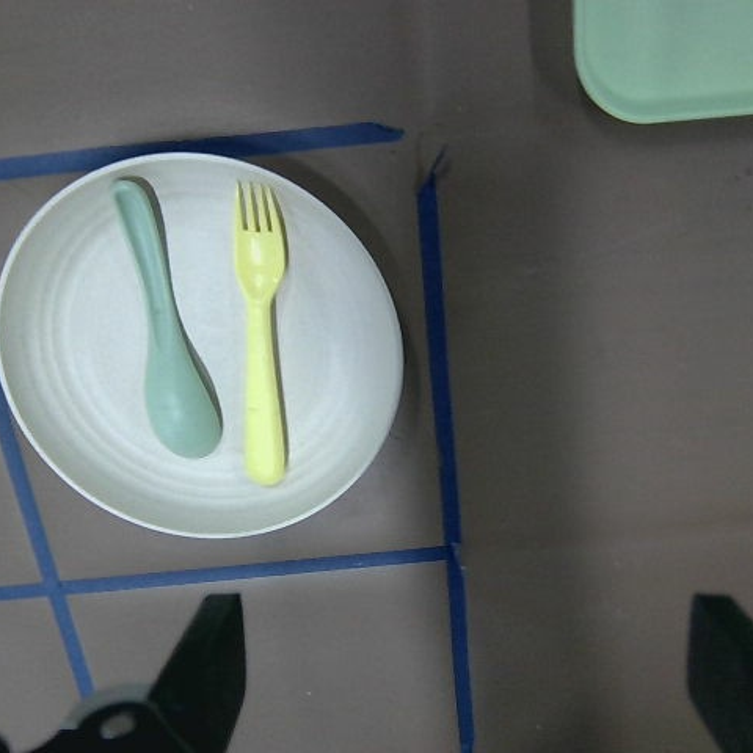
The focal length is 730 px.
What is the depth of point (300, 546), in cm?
44.1
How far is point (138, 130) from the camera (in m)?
0.35
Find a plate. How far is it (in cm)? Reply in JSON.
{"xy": [74, 347], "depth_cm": 38.7}
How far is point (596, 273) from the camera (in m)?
0.38
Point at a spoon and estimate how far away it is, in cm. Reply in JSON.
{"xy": [163, 336], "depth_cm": 37.9}
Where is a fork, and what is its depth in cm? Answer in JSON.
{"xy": [262, 347], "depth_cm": 37.9}
